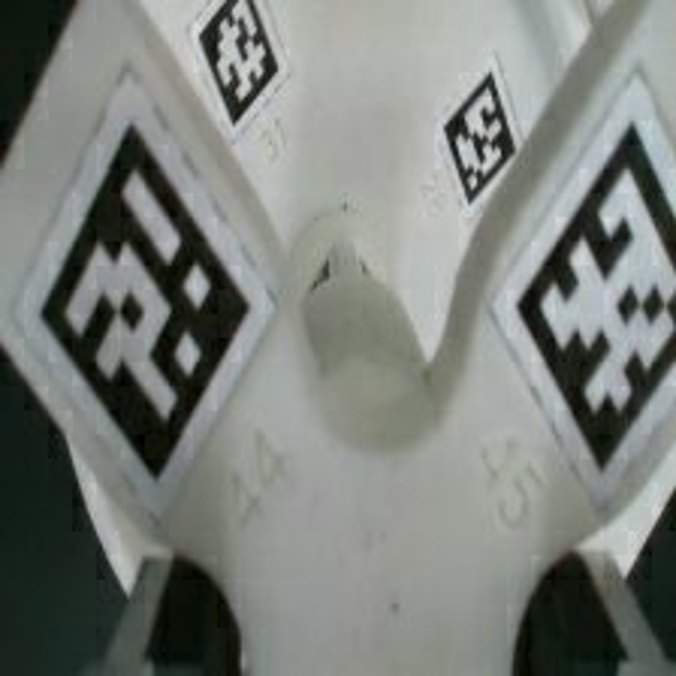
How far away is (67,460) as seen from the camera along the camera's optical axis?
0.19 m

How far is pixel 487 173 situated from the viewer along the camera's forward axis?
0.566ft

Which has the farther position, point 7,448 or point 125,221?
point 7,448

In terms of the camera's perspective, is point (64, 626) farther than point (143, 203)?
Yes

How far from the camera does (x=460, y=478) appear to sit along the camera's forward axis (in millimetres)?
67

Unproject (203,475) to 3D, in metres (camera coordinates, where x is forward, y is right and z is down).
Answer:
(0.066, -0.019, 0.011)

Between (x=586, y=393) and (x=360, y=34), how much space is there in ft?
0.40

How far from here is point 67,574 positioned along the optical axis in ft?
0.65

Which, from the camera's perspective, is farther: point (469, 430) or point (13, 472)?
point (13, 472)

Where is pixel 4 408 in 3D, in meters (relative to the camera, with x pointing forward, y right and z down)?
(0.185, -0.131, 0.017)

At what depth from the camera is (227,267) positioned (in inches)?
2.42

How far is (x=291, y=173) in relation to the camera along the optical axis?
17.3cm

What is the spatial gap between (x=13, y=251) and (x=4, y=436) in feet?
0.52

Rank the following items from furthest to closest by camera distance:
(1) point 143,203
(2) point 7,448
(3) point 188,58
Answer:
1. (2) point 7,448
2. (3) point 188,58
3. (1) point 143,203

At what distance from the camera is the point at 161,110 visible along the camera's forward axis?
0.192 ft

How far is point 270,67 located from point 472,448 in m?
0.12

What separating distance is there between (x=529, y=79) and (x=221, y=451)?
0.484ft

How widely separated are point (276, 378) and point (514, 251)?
0.107 feet

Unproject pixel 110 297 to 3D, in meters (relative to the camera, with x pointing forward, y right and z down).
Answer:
(0.062, -0.030, -0.003)

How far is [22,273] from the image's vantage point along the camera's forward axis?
0.06 meters

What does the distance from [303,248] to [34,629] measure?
5.86 inches

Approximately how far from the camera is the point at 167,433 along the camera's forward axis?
65 millimetres

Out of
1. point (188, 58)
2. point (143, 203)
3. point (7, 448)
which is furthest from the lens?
point (7, 448)
